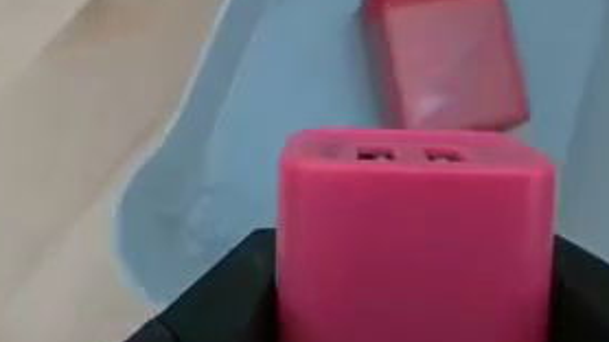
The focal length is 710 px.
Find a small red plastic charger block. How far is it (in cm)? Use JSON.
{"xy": [415, 222], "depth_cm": 7.8}
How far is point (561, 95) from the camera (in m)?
0.266
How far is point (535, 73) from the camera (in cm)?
26.7
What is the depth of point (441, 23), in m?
0.238
